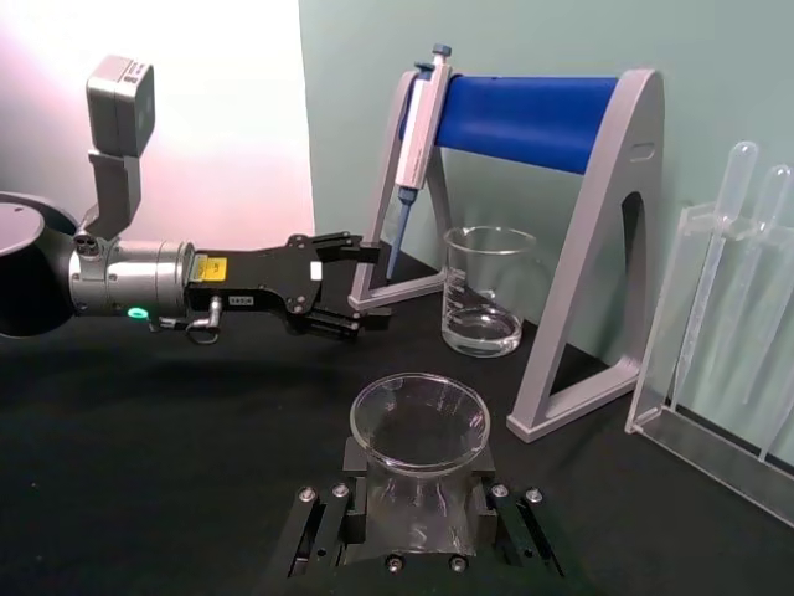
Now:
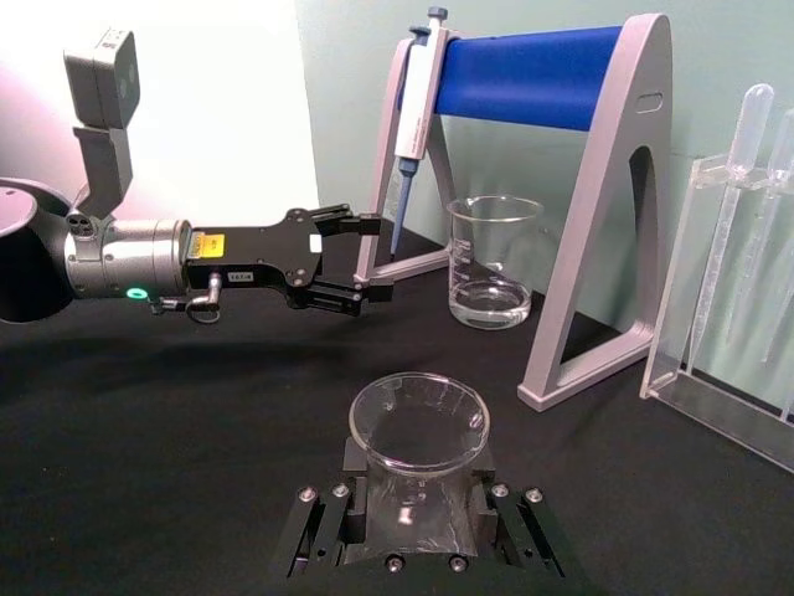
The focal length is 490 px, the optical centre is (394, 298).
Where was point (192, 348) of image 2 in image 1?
[186, 364]
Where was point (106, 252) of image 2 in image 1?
[110, 272]
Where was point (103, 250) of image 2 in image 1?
[107, 270]
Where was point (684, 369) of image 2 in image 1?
[668, 405]
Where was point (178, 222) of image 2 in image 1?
[182, 245]
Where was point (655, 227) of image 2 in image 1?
[644, 268]
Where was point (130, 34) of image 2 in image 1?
[150, 67]
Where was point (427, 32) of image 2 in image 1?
[431, 68]
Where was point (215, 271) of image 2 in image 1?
[216, 294]
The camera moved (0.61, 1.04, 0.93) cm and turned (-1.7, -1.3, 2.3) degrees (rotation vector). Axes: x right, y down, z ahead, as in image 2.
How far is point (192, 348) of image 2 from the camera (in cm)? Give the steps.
Match in image 1: (186, 364)
Lens distortion: small
Corrected for the turn = (186, 364) rotated by (1.7, 1.3, -2.3) degrees = (202, 357)
Parallax in x = 202 − 192 = 10 px
Pixels from centre = 202 − 394 = -192 px
Depth = (focal length × move right − pixels from centre × move ahead) ÷ parallax = (490 × 0.61 − (-192) × 0.93) ÷ 10 = (298.9 − (-178.56)) ÷ 10 = 477.46 ÷ 10 = 47.7 cm
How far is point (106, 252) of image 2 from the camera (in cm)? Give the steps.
Match in image 1: (110, 272)
Lens distortion: small
Corrected for the turn = (110, 272) rotated by (1.7, 1.3, -2.3) degrees = (123, 269)
Parallax in x = 123 − 106 = 17 px
Pixels from centre = 123 − 394 = -271 px
Depth = (focal length × move right − pixels from centre × move ahead) ÷ parallax = (490 × 0.61 − (-271) × 0.93) ÷ 17 = (298.9 − (-252.03)) ÷ 17 = 550.93 ÷ 17 = 32.4 cm
